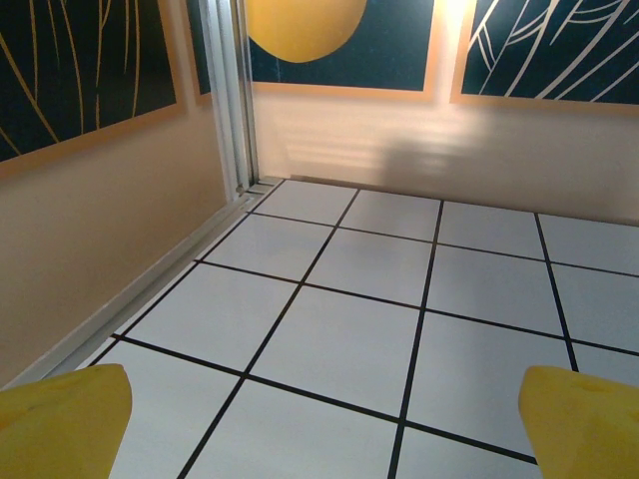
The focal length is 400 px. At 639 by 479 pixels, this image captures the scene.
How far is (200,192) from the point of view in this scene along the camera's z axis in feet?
1.605

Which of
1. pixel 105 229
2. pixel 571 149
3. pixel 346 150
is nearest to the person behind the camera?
pixel 105 229

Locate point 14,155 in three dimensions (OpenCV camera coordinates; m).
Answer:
(-0.217, -0.062, 0.279)

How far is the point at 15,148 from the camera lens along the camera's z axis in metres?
0.280

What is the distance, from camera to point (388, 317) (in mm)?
293

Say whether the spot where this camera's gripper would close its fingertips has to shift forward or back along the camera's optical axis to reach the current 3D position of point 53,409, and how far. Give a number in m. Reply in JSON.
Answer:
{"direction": "back", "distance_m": 0.024}

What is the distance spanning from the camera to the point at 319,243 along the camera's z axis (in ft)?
1.254

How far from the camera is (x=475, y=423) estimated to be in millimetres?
219

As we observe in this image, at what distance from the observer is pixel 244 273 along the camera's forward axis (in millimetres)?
341

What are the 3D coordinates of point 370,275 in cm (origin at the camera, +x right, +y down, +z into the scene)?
(4.5, 2.9, 33.7)

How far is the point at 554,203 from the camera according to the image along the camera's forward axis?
45.6 cm

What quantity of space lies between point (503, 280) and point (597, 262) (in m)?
0.097

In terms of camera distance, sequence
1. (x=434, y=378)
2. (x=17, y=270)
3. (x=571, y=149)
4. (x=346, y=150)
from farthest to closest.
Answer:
(x=346, y=150), (x=571, y=149), (x=17, y=270), (x=434, y=378)

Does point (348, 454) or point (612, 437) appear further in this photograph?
point (348, 454)

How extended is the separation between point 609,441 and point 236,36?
0.509 meters

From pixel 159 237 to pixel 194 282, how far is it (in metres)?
0.120

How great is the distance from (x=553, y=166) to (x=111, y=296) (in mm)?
484

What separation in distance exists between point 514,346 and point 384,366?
0.092m

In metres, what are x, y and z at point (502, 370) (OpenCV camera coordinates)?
(0.118, 0.082, 0.250)

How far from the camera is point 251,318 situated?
29.3 cm

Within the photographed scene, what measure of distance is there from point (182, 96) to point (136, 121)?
0.254ft

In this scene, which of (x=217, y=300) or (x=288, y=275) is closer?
(x=217, y=300)

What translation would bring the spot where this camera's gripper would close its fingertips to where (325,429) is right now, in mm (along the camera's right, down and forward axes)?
(3, 69, 123)

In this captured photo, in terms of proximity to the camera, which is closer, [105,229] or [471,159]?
[105,229]

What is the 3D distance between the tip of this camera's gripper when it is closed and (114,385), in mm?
48

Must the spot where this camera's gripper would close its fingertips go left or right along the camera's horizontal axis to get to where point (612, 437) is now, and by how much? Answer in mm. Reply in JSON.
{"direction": "right", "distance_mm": 49}

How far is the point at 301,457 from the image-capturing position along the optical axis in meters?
0.204
